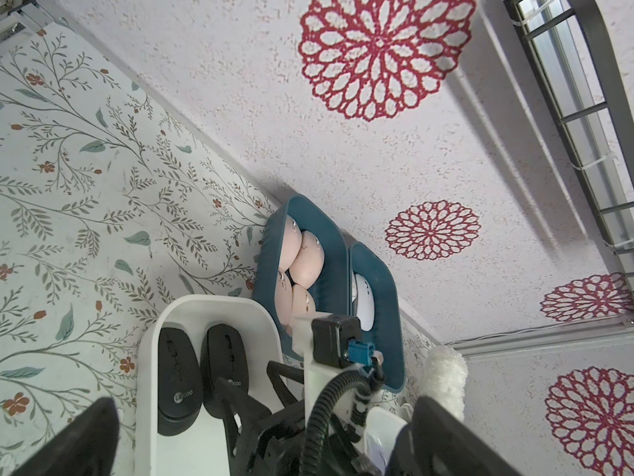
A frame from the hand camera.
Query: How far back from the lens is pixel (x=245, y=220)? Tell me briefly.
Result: Around 0.502 m.
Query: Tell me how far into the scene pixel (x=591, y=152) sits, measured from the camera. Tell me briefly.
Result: Roughly 0.479 m.
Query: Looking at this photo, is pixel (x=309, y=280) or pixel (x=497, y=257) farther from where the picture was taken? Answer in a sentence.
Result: Pixel (x=497, y=257) lies farther out.
